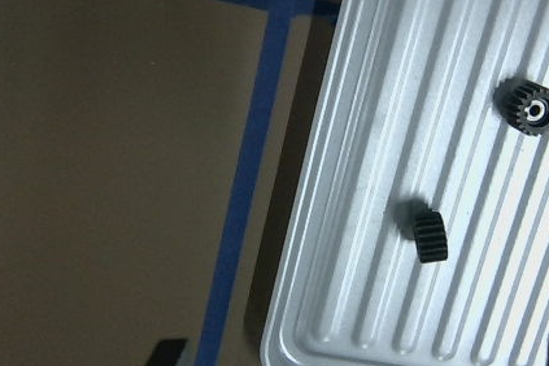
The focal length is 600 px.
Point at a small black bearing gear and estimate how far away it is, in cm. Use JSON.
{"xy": [530, 107], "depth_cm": 25.6}
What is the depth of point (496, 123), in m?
0.267
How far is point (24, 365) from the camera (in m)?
0.281
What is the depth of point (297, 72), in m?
0.256
